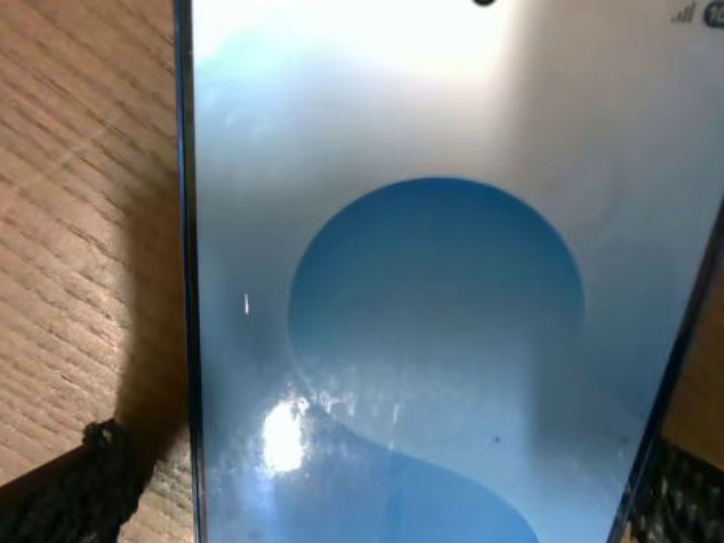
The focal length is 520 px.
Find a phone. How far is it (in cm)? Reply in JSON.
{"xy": [467, 160], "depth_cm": 7.5}
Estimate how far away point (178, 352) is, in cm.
9.0
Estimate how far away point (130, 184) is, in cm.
8.0
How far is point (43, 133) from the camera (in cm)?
7.8
